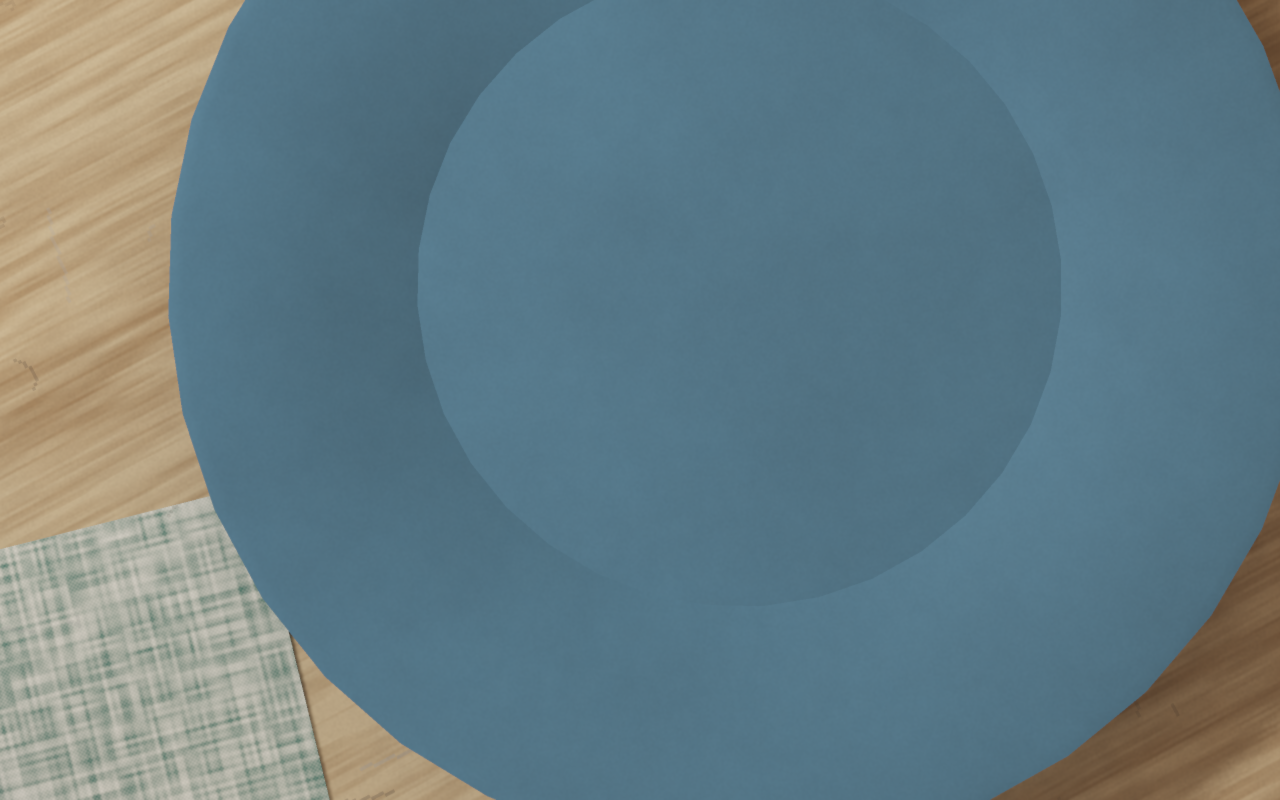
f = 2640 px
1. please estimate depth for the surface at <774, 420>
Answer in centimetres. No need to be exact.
56 cm
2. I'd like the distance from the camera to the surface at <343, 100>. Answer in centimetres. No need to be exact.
56 cm
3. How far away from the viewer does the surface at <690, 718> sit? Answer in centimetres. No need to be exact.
55 cm
